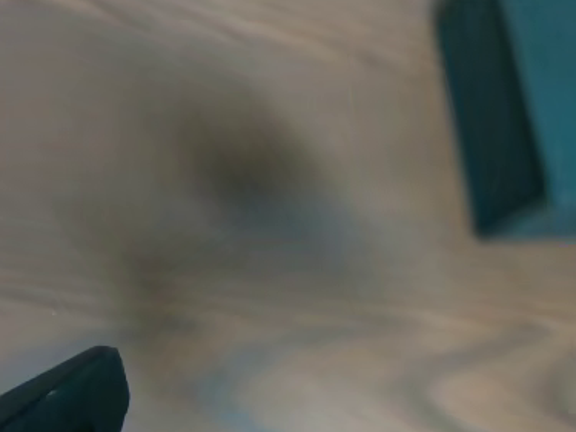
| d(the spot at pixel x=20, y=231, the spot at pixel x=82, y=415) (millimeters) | 210 |
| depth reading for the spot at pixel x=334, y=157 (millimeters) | 317 |
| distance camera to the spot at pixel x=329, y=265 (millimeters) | 294 |
